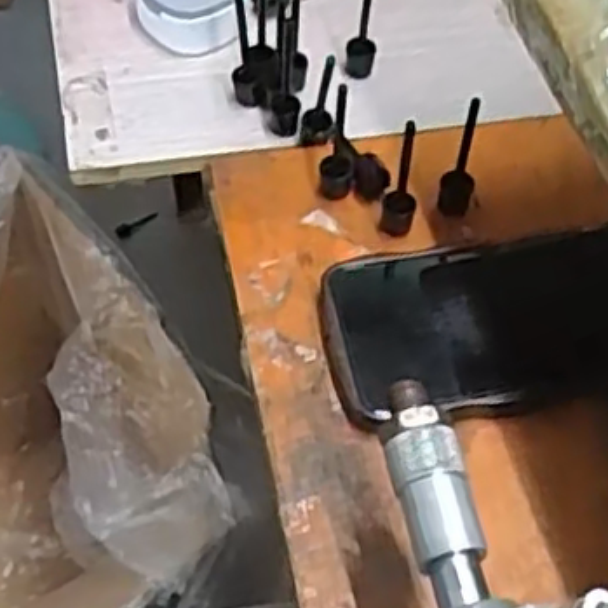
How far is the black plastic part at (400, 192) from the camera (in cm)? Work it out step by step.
Opposite edges: (410, 121), (394, 239)
Real size ≈ 5.2 cm
Size in the image = sqrt((410 - 394)^2 + (239 - 121)^2) = 119 px
Focal length ≈ 1030 px
Distance = focal length * real size / size in the image = 1030 * 5.2 / 119 = 45.0 cm
